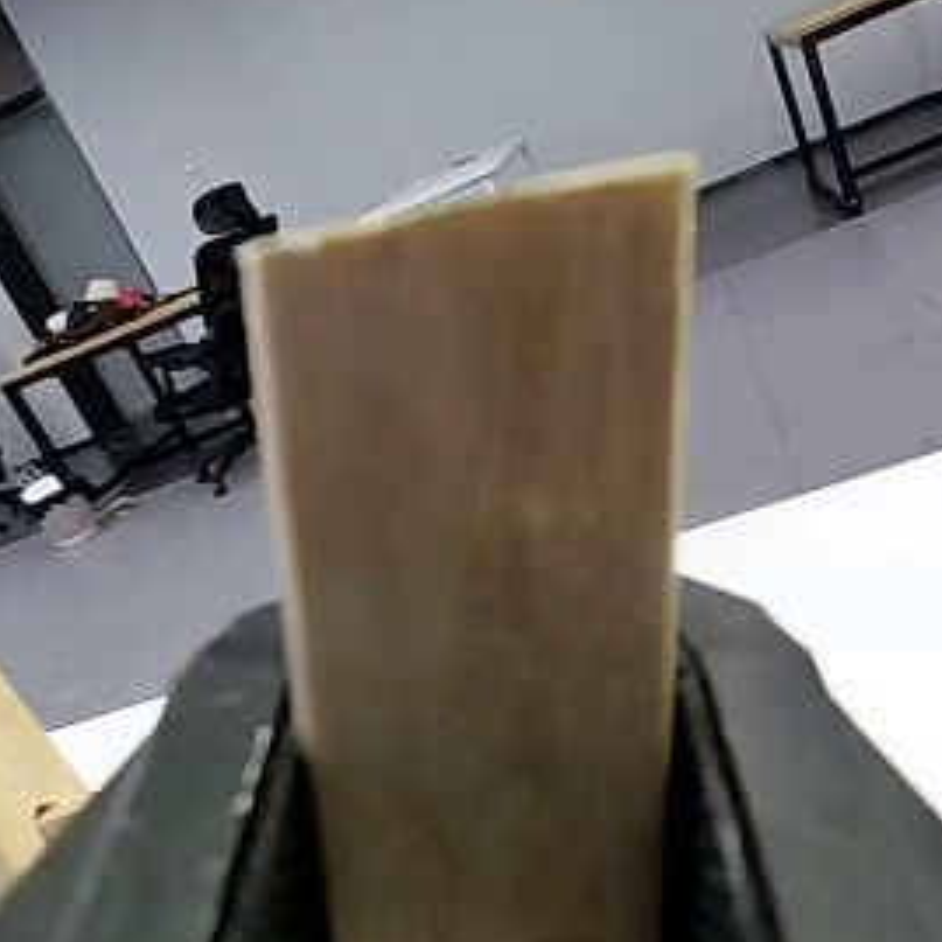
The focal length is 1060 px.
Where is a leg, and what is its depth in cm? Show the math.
Pixel: (471, 435)
Opposite edges: (292, 696), (674, 696)
Span in the image = 674 − 292 = 382 px
Physical span ≈ 2.4 cm
Distance from the camera = focal length × physical span / span in the image = 1060 × 2.4 / 382 = 6.7 cm
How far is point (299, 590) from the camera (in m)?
0.07
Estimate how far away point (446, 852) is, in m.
0.07
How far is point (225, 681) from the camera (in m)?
0.07
